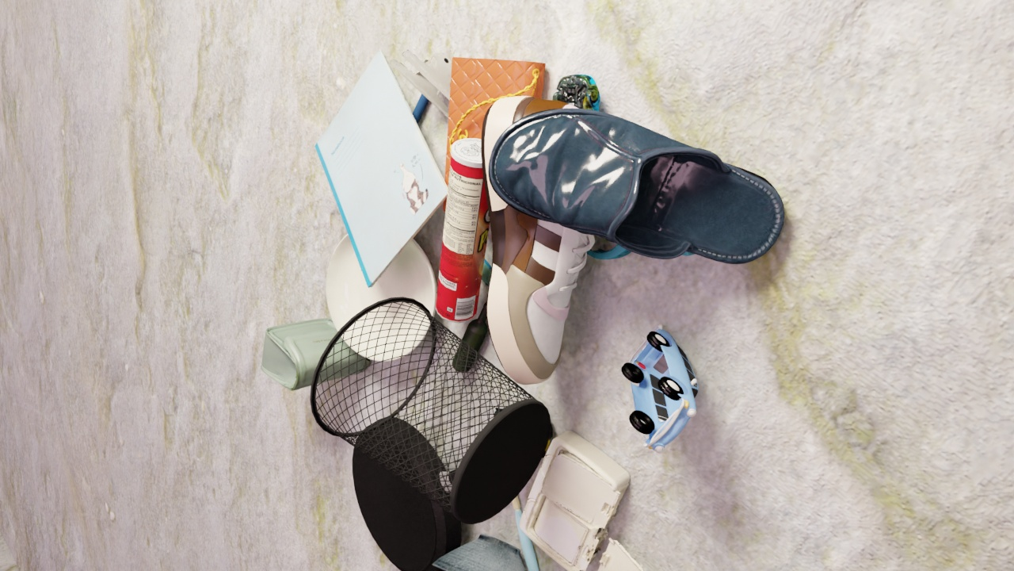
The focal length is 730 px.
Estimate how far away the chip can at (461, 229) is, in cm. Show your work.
Edge pixels: (474, 137), (455, 322)
Actual span across the view ≈ 20.5 cm
Span in pixels = √((474 − 455)² + (322 − 137)²) = 186 px
Distance from the camera = focal length × actual span / span in pixels = 730 × 20.5 / 186 = 80.5 cm
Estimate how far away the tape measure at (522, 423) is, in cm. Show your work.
Edge pixels: (497, 413), (546, 451)
Actual span across the view ≈ 7.3 cm
Span in pixels = √((546 − 497)² + (451 − 413)²) = 62 px
Distance from the camera = focal length × actual span / span in pixels = 730 × 7.3 / 62 = 86.0 cm
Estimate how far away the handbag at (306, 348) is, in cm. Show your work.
Edge pixels: (265, 333), (368, 363)
Actual span across the view ≈ 15.2 cm
Span in pixels = √((368 − 265)² + (363 − 333)²) = 107 px
Distance from the camera = focal length × actual span / span in pixels = 730 × 15.2 / 107 = 103.7 cm
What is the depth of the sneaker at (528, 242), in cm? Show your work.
Edge pixels: (531, 97), (540, 382)
Actual span across the view ≈ 28.5 cm
Span in pixels = √((540 − 531)² + (382 − 97)²) = 285 px
Distance from the camera = focal length × actual span / span in pixels = 730 × 28.5 / 285 = 73.0 cm
